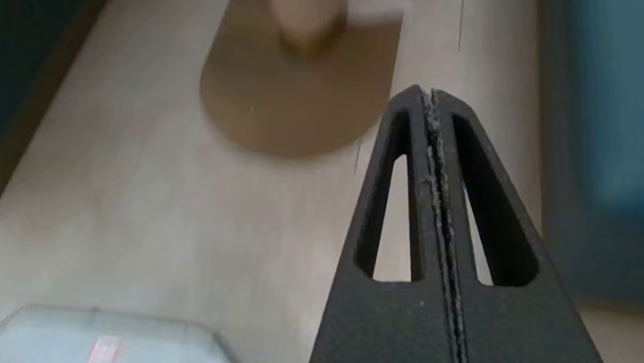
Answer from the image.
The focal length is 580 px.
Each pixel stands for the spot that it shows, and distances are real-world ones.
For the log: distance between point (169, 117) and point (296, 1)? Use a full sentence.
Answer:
The segment joining point (169, 117) and point (296, 1) has a length of 35.0 cm.
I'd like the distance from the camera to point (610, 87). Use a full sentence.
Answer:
The photo places point (610, 87) at a depth of 64.6 cm.
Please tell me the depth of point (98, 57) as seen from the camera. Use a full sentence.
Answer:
Seen from the camera, point (98, 57) lies at a depth of 124.3 cm.
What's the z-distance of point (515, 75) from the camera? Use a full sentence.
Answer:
From the lens, point (515, 75) is about 122.6 cm away.
